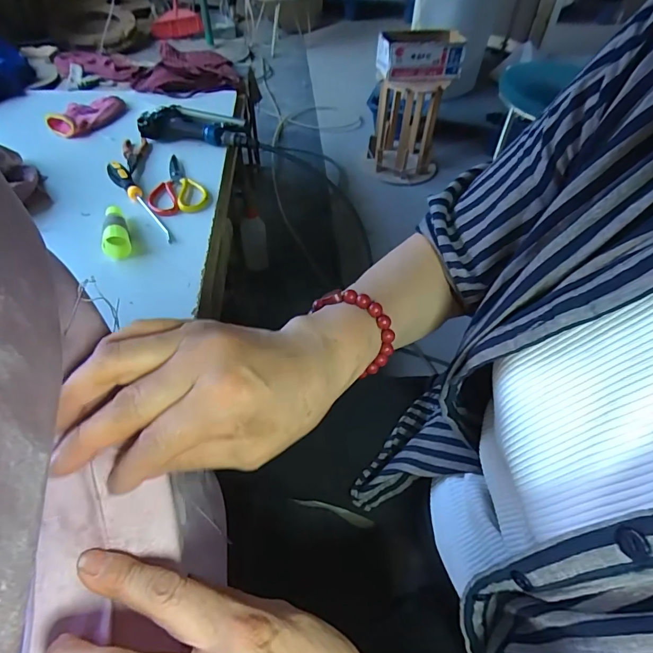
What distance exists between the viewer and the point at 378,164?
4.897ft

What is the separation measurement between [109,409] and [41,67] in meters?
1.183

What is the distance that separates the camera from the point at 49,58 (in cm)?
99.7

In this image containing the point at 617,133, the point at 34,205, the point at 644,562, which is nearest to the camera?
the point at 644,562

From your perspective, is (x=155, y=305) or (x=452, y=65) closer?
(x=155, y=305)

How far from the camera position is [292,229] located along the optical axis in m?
1.350

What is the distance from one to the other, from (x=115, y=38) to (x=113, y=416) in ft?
6.374

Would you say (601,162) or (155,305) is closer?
(601,162)

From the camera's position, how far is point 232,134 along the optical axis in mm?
834

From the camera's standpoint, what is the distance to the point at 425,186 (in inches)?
59.98

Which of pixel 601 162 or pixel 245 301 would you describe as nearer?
pixel 601 162

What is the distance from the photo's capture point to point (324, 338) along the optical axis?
0.252m

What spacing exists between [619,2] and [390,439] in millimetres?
2551

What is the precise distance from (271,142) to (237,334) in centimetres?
154.7

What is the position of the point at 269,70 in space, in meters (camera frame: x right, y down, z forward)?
(-0.246, -1.105, 1.812)

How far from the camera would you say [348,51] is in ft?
6.431

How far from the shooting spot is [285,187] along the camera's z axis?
1392 mm

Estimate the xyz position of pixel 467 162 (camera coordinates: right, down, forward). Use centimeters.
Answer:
(53.1, -61.5, 158.1)

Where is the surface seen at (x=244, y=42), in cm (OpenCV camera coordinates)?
(-35.1, -122.0, 180.3)

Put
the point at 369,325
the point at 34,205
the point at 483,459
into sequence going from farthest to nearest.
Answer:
1. the point at 34,205
2. the point at 483,459
3. the point at 369,325

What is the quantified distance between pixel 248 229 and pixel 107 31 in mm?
1164

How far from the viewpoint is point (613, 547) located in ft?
0.562

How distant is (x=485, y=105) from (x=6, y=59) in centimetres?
153.5
